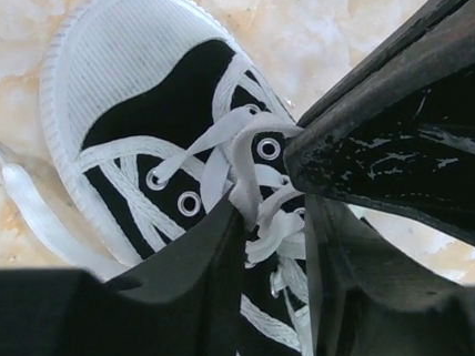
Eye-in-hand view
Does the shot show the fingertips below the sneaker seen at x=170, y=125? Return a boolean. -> True
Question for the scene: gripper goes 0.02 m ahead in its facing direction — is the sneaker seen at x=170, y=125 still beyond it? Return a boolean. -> True
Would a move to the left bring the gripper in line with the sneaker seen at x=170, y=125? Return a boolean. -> True
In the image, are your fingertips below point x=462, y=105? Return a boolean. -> True
